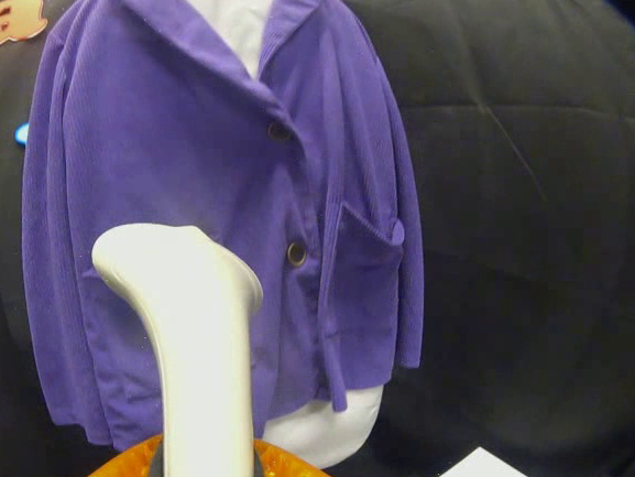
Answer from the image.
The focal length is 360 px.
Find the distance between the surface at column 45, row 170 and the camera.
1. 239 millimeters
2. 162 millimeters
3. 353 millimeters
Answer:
1. 239 millimeters
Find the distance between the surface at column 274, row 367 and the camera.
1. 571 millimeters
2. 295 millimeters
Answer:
2. 295 millimeters
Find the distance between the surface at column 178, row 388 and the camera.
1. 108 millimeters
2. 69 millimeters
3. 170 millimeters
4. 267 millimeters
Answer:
1. 108 millimeters
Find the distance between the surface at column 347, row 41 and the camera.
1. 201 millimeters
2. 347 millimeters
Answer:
2. 347 millimeters
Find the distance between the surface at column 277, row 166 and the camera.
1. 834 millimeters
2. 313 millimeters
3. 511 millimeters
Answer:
2. 313 millimeters
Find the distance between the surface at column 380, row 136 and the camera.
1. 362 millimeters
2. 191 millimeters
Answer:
1. 362 millimeters
